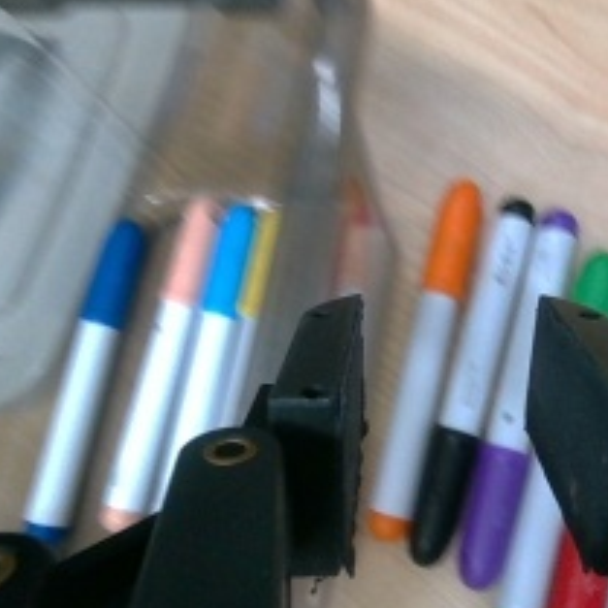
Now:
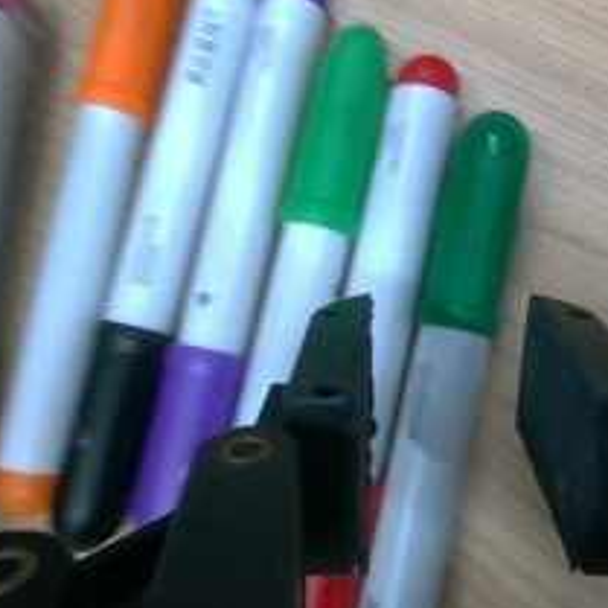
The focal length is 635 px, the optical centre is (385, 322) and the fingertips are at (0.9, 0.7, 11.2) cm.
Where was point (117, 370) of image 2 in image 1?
[449, 458]
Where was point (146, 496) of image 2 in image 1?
[465, 535]
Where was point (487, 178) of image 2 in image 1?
out of view
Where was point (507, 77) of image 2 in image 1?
out of view
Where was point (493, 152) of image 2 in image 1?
out of view
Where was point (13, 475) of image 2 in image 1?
[382, 516]
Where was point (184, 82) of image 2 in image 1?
[491, 281]
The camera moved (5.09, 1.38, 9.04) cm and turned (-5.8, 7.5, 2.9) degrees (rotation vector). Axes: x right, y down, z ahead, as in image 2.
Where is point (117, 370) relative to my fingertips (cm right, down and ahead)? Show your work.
In image 1: (449, 458)
Lens distortion: small
Corrected for the turn = (449, 458) rotated by (5.8, -7.5, -2.9) degrees = (370, 390)
Disparity in x = 370 − 117 = 253 px
Pixels from centre = 370 − 385 = -15 px
Depth = (focal length × move right − pixels from centre × move ahead) / disparity = (635 × 5.09 − (-15) × 9.04) / 253 = (3232.15 − (-135.6)) / 253 = 3367.75 / 253 = 13.3 cm
Right of the camera = (x − centre x) × depth / focal length = (117 − 385) × 13.3 / 635 = -5.6 cm
Down from the camera = (y − centre y) × depth / focal length = (370 − 322) × 13.3 / 635 = 1.0 cm
From the fingertips = (right, down, depth) − fingertips = (-5.6, 1.0, 13.3) − (0.9, 0.7, 11.2) = (-6.5, 0.3, 2.1) cm
Would closing now pinch that exact spot? no
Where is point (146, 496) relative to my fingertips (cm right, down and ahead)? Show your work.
In image 1: (465, 535)
Lens distortion: small
Corrected for the turn = (465, 535) rotated by (5.8, -7.5, -2.9) degrees = (389, 462)
Disparity in x = 389 − 146 = 243 px
Pixels from centre = 389 − 385 = 4 px
Depth = (focal length × move right − pixels from centre × move ahead) / disparity = (635 × 5.09 − 4 × 9.04) / 243 = (3232.15 − 36.16) / 243 = 3195.99 / 243 = 13.2 cm
Right of the camera = (x − centre x) × depth / focal length = (146 − 385) × 13.2 / 635 = -5.0 cm
Down from the camera = (y − centre y) × depth / focal length = (496 − 322) × 13.2 / 635 = 3.6 cm
From the fingertips = (right, down, depth) − fingertips = (-5.0, 3.6, 13.2) − (0.9, 0.7, 11.2) = (-5.9, 2.9, 2.0) cm
Would closing now pinch that exact spot? no
